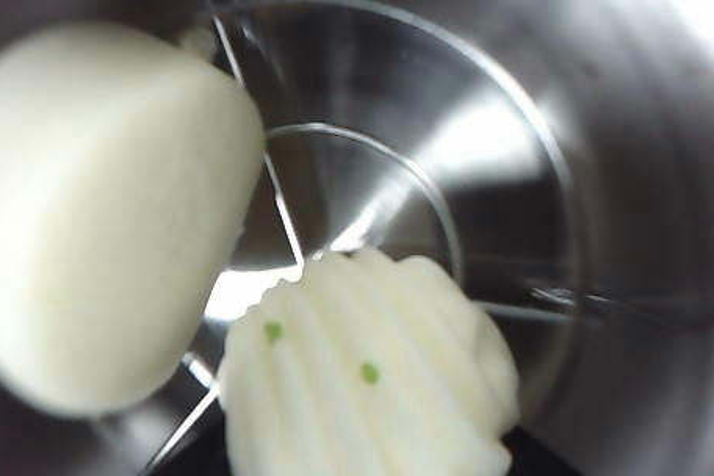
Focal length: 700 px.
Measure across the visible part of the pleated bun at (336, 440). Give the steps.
True size: about 4.1 cm
Edges: (227, 440), (501, 440)
Apparent size = 501 - 227 = 274 px
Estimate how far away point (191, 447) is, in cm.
10.4
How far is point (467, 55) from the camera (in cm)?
12.7
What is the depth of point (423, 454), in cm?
9.3
